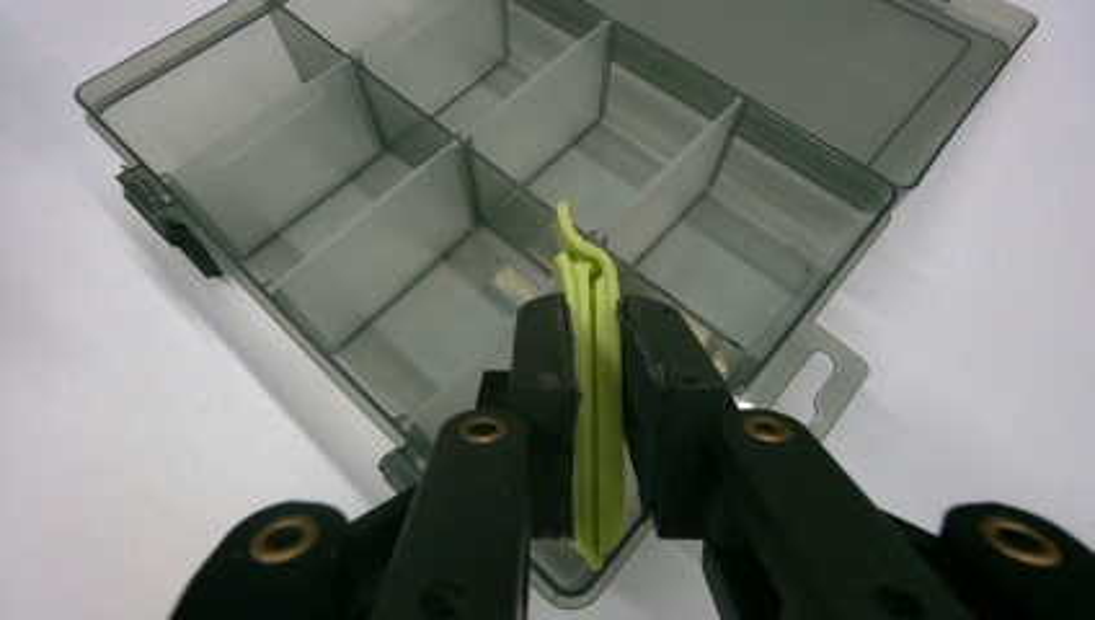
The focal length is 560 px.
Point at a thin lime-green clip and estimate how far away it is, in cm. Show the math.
Pixel: (592, 388)
Endpoints: (584, 239), (605, 554)
Apparent size = sqrt((605 - 584)**2 + (554 - 239)**2) = 316 px
Real size ~ 4.8 cm
Depth = focal length * real size / apparent size = 560 * 4.8 / 316 = 8.5 cm
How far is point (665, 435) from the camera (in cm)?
7.1
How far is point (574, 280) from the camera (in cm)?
9.0
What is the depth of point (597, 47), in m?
0.174
